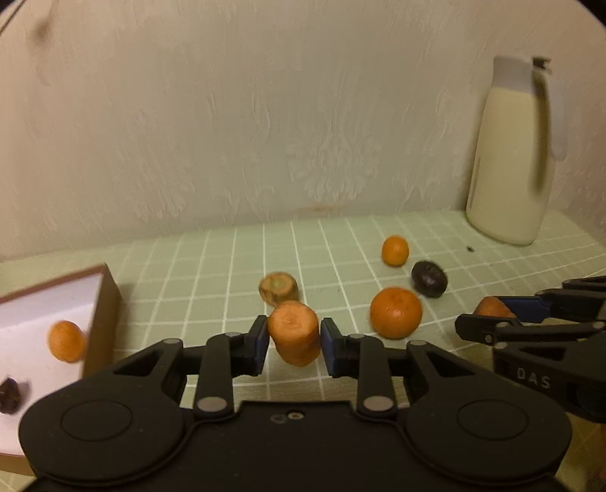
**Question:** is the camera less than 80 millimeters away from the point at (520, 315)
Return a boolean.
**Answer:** false

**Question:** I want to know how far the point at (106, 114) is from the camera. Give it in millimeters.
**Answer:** 302 millimeters or so.

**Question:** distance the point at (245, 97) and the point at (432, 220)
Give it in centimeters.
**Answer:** Estimated: 32.3 centimeters.

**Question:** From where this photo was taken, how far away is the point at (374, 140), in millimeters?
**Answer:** Its depth is about 377 millimeters.

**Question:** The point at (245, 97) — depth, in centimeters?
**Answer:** Somewhere near 32.8 centimeters.

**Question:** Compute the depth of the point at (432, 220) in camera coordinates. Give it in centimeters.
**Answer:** Roughly 39.6 centimeters from the viewpoint.

